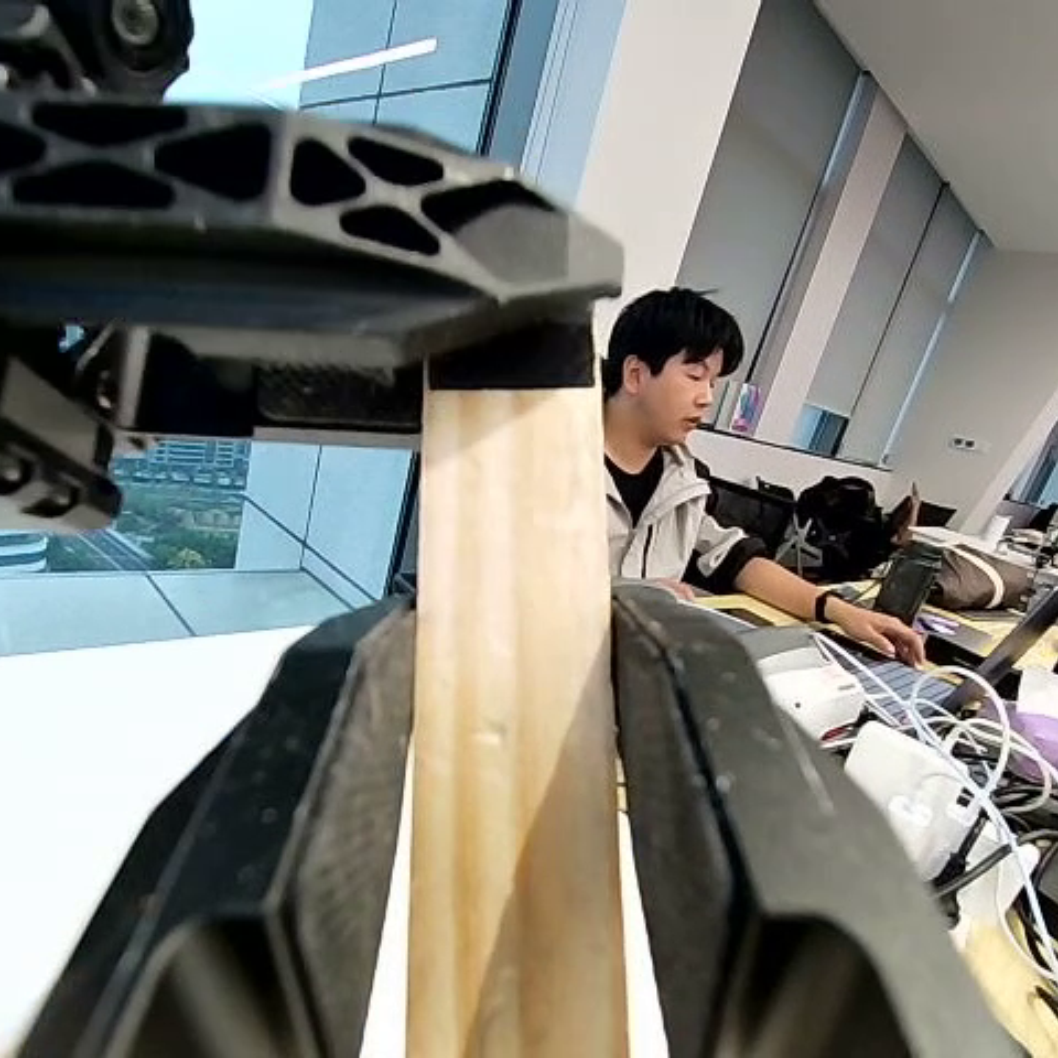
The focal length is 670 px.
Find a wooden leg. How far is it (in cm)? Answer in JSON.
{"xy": [512, 926], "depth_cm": 8.1}
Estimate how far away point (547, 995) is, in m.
0.080
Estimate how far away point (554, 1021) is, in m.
0.080
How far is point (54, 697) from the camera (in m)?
0.477
